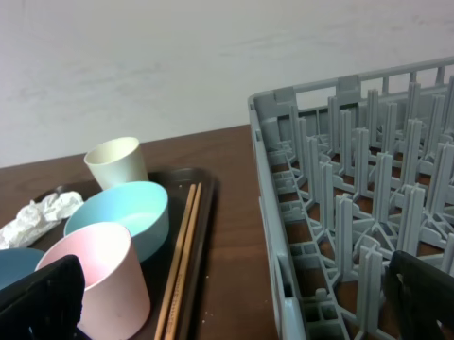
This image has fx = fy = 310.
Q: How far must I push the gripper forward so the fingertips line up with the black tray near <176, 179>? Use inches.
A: 13.9
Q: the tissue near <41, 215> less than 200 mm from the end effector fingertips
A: nope
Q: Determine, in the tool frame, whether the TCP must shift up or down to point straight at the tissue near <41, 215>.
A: down
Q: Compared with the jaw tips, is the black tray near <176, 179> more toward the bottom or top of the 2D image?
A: top
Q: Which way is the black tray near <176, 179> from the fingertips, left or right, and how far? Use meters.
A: 0.084 to the left
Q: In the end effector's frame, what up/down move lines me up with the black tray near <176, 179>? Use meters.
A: 0.142 down
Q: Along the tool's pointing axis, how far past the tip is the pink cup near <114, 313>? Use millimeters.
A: 90
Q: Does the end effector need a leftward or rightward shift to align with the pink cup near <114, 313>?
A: left
